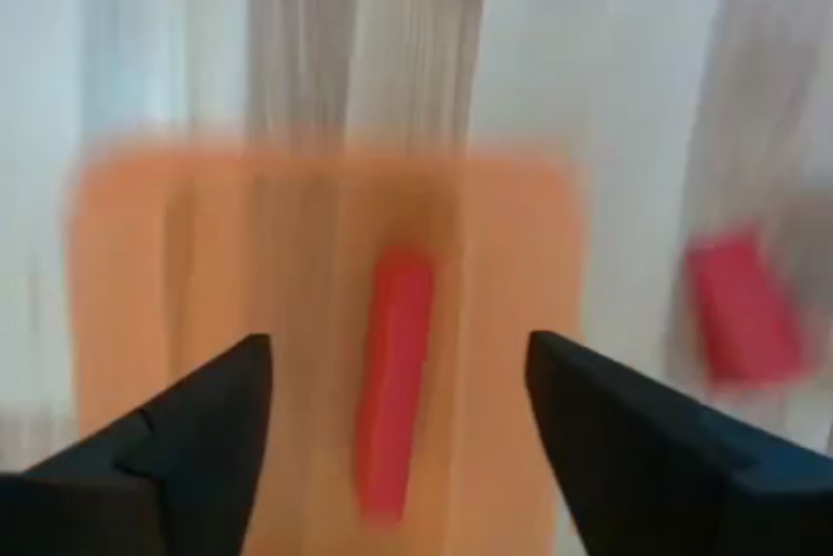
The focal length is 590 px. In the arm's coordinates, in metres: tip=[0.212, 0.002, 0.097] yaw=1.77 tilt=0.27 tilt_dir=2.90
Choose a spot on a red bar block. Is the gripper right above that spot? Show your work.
Red bar block: pixel (392, 378)
Where the gripper would land: (339, 283)
Error right in the picture ≈ 0.017 m
Error up in the picture ≈ -0.032 m
Picture right, in the arm's axes = (cos(yaw), sin(yaw)) = (cos(1.77), sin(1.77)) = (-0.198, 0.980)
Picture up, in the arm's axes = (-sin(yaw), cos(yaw)) = (-0.980, -0.198)
Move = error right × picture right + error up × picture up = 0.017 × (-0.198, 0.980) + (-0.032) × (-0.980, -0.198) = (0.028, 0.023) m
Target = tip + move = (0.212, 0.002) + (0.028, 0.023) = (0.240, 0.025) m
Length of the move = √(0.028² + 0.023²) = 0.036 m
Lined up (within 0.02 m)? 0.036 ≥ 0.02, so no
